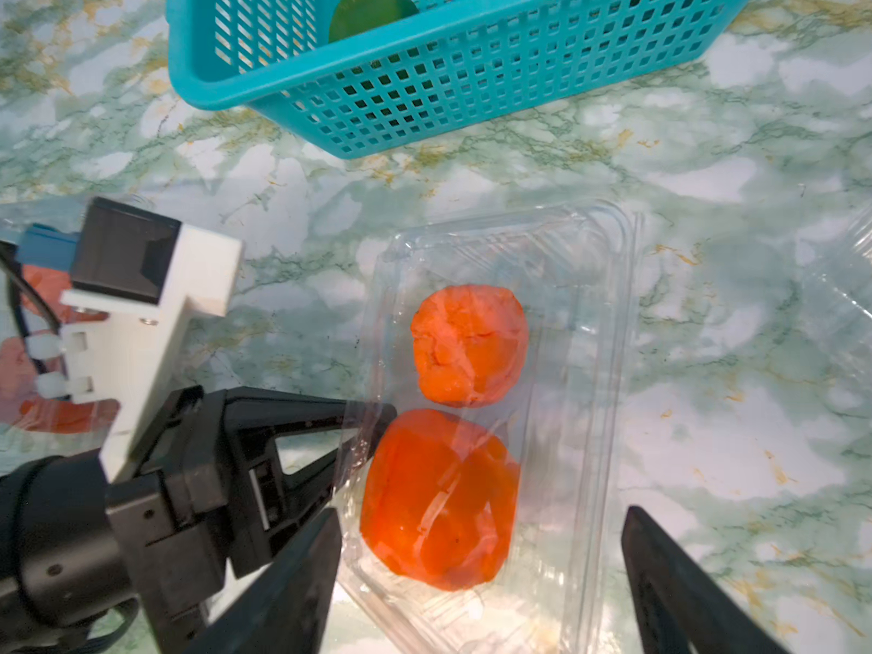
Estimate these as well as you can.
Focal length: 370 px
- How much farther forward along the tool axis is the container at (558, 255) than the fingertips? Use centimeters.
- Estimated 17.8 cm.
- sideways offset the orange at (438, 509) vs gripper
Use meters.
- Maybe 0.014 m left.
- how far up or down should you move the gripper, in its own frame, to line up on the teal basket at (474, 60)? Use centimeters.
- You'd move 11.8 cm up.
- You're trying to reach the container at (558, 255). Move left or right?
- I'm going with right.
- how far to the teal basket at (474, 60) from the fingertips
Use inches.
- Distance is 8.6 in.
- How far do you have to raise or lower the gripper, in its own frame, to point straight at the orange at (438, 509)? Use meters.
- Shift 0.047 m down.
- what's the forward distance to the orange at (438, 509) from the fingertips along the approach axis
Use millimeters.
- 42 mm forward.
